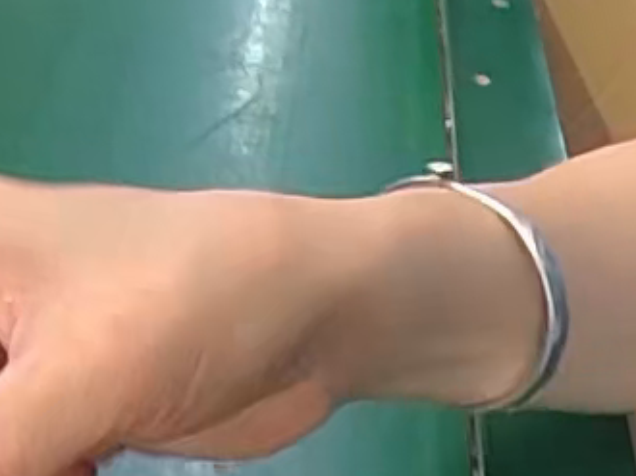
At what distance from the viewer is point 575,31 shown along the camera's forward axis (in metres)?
0.64

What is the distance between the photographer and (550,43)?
559 mm

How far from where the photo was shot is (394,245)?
223mm

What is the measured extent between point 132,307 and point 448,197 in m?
0.09

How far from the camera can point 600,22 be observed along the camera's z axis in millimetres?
637

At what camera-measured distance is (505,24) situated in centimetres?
56.6

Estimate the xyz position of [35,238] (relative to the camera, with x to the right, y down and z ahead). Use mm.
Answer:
(-53, 0, 203)

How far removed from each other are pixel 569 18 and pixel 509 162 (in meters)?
0.17

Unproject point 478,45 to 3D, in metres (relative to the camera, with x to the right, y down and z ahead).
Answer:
(0.082, -0.098, 0.546)

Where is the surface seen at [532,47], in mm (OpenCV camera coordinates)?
(109, -97, 545)

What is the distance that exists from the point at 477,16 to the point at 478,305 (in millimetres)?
351

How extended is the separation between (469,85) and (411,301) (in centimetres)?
30.0

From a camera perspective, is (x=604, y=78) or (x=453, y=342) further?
(x=604, y=78)

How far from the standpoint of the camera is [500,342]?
0.855ft

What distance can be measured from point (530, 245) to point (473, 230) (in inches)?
0.70

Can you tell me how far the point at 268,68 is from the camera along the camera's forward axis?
1.660ft

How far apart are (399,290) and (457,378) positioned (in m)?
0.04

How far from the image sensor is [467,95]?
0.51 metres

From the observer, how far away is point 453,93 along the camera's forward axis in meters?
0.52
